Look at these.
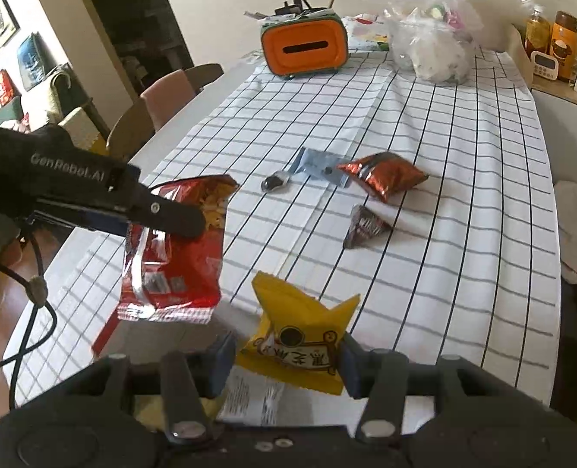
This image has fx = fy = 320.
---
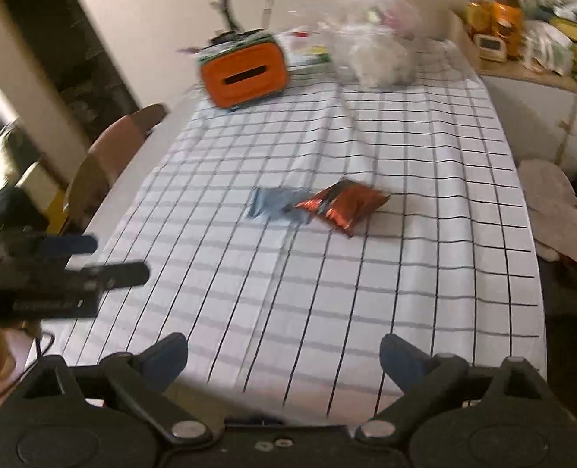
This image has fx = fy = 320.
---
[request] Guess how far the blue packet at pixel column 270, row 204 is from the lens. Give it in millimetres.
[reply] About 449 mm.
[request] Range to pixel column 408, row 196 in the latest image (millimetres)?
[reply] 422 mm or so.
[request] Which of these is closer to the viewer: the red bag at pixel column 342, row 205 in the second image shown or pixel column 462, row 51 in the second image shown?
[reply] The red bag at pixel column 342, row 205 in the second image shown is in front.
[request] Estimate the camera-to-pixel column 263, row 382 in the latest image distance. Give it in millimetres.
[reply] 315 mm.
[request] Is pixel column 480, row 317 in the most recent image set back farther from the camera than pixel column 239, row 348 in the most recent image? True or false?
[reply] false
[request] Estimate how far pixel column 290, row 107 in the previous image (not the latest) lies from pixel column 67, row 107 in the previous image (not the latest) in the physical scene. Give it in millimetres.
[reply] It's about 1811 mm.
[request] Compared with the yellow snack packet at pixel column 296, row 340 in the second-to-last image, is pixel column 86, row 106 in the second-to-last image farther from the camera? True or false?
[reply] true
